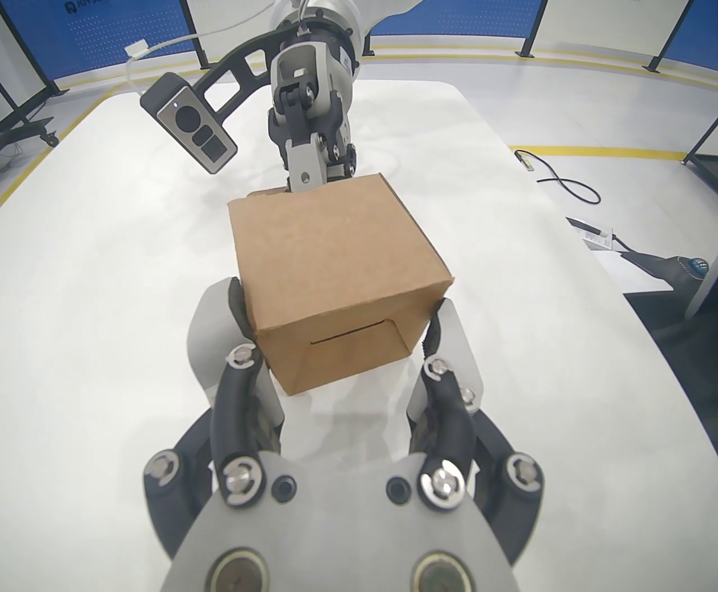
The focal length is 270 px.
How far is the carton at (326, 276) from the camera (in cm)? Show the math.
Actual span ≈ 8.1 cm
Opposite edges: (245, 303), (430, 242)
Span in the image = √((430 − 245)² + (303 − 242)²) = 195 px
Depth = focal length × actual span / span in the image = 270 × 8.1 / 195 = 11.2 cm
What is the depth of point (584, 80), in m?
1.987
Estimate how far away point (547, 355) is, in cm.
17.5
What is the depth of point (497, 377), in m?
0.167
